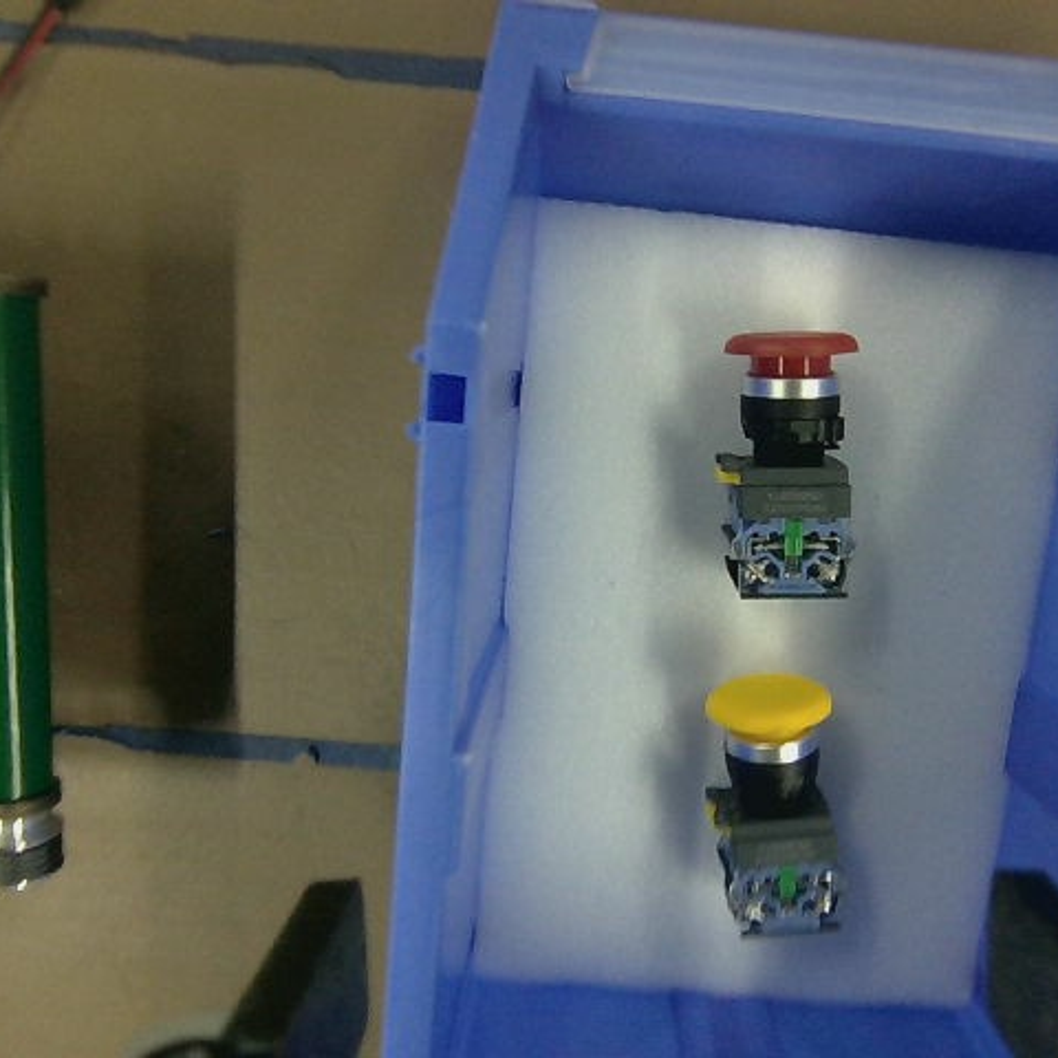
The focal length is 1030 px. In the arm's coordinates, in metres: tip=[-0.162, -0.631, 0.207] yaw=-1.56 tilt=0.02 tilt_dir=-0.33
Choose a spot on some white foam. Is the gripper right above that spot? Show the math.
White foam: pixel (627, 618)
Spot straight below the gripper: (629, 654)
Offset right in the picture ≈ -0.001 m
Offset up in the picture ≈ 0.012 m
Picture right, in the arm's axes = (cos(yaw), sin(yaw)) = (cos(-1.56), sin(-1.56)) = (0.011, -1.000)
Picture up, in the arm's axes = (-sin(yaw), cos(yaw)) = (1.000, 0.011)
Move = offset right × picture right + offset up × picture up = -0.001 × (0.011, -1.000) + 0.012 × (1.000, 0.011) = (0.012, 0.001) m
Goal = tip + move = (-0.162, -0.631) + (0.012, 0.001) = (-0.150, -0.630) m
Length of the move = √(0.012² + 0.001²) = 0.012 m
Lined up (within 0.02 m)? 0.012 < 0.02, so yes
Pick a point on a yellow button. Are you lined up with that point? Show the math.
Yellow button: pixel (774, 706)
Spot straight below the gripper: (629, 654)
Offset right in the picture ≈ 0.043 m
Offset up in the picture ≈ -0.012 m
Picture right, in the arm's axes = (cos(yaw), sin(yaw)) = (cos(-1.56), sin(-1.56)) = (0.011, -1.000)
Picture up, in the arm's axes = (-sin(yaw), cos(yaw)) = (1.000, 0.011)
Move = offset right × picture right + offset up × picture up = 0.043 × (0.011, -1.000) + (-0.012) × (1.000, 0.011) = (-0.012, -0.043) m
Goal = tip + move = (-0.162, -0.631) + (-0.012, -0.043) = (-0.174, -0.674) m
Length of the move = √((-0.012)² + (-0.043)²) = 0.045 m
Lined up (within 0.02 m)? 0.045 ≥ 0.02, so no
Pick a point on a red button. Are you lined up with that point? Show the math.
Red button: pixel (783, 353)
Spot straight below the gripper: (629, 654)
Offset right in the picture ≈ 0.043 m
Offset up in the picture ≈ 0.095 m
Picture right, in the arm's axes = (cos(yaw), sin(yaw)) = (cos(-1.56), sin(-1.56)) = (0.011, -1.000)
Picture up, in the arm's axes = (-sin(yaw), cos(yaw)) = (1.000, 0.011)
Move = offset right × picture right + offset up × picture up = 0.043 × (0.011, -1.000) + 0.095 × (1.000, 0.011) = (0.095, -0.042) m
Goal = tip + move = (-0.162, -0.631) + (0.095, -0.042) = (-0.067, -0.673) m
Length of the move = √(0.095² + (-0.042)²) = 0.104 m
Lined up (within 0.02 m)? 0.104 ≥ 0.02, so no
